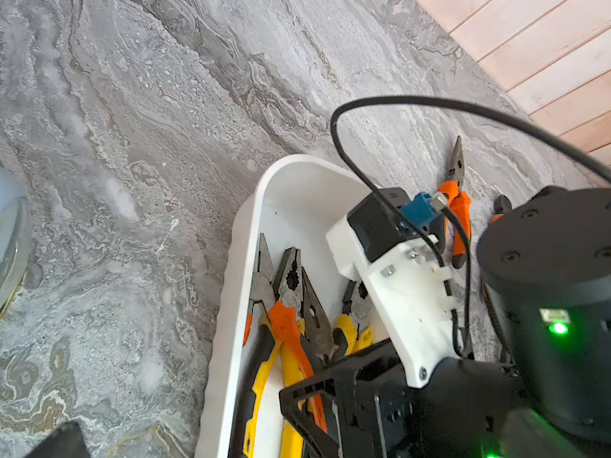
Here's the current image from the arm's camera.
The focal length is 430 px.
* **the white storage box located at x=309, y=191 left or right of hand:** right
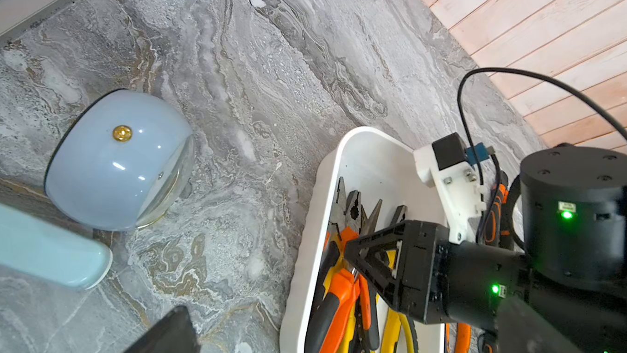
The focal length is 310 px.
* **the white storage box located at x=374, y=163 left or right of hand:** right
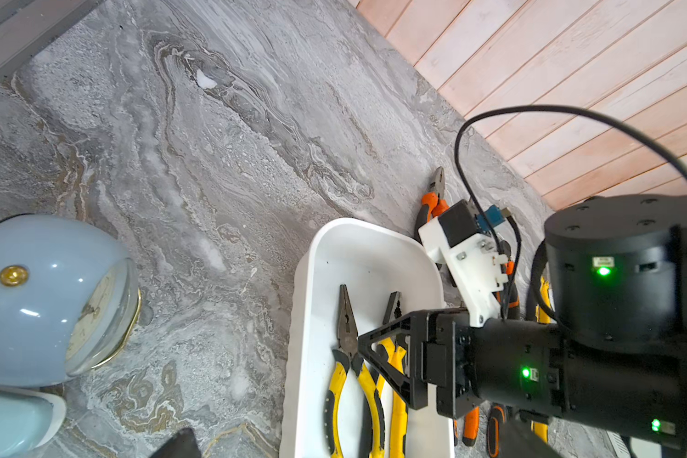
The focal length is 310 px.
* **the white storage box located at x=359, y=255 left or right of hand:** right
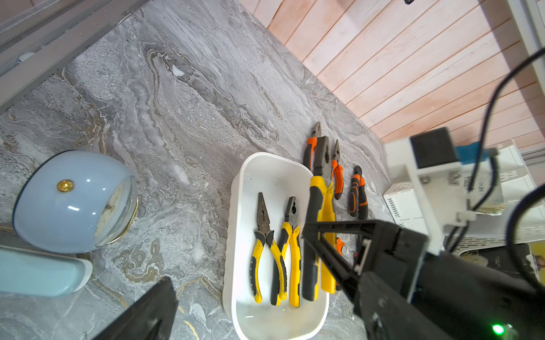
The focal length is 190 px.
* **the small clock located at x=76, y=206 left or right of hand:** left
